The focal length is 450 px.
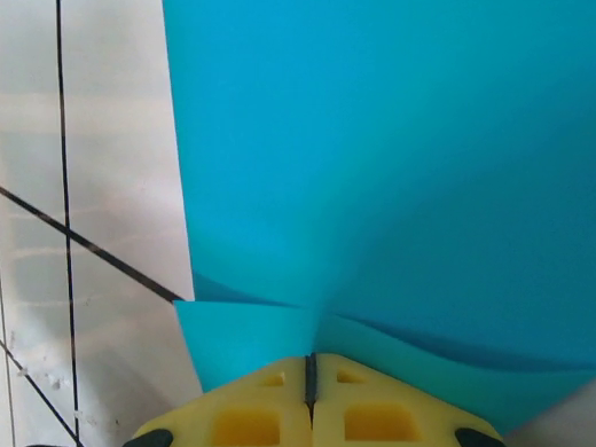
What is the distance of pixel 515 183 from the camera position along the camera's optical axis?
64mm

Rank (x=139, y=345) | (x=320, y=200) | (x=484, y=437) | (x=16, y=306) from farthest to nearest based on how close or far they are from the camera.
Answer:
(x=16, y=306)
(x=139, y=345)
(x=320, y=200)
(x=484, y=437)

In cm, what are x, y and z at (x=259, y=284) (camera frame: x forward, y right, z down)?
(10.4, -0.9, 1.4)

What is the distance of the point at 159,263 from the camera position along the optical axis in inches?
5.33

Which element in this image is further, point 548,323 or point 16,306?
point 16,306

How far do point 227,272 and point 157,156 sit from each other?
0.041m

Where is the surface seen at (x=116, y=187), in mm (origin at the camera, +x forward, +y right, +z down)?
(147, -59, -12)

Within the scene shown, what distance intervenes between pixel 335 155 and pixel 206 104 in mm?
41

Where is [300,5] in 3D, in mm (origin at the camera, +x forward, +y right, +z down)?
(85, 1, -41)

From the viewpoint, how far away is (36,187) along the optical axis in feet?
0.649

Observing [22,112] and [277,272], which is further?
[22,112]

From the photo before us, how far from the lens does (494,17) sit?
6.2cm

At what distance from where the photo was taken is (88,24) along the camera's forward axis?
0.144 metres

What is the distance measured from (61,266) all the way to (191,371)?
9.4 centimetres

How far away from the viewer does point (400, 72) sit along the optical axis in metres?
0.073

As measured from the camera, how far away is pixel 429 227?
0.073 metres

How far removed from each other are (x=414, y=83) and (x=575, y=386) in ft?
0.166

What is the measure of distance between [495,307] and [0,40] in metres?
0.233

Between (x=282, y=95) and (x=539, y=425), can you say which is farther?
(x=282, y=95)

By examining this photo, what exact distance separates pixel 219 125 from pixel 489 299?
2.74 inches

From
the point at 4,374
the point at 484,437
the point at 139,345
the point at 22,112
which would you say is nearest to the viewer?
the point at 484,437

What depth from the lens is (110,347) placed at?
0.553 ft

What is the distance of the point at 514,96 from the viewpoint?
0.062 m
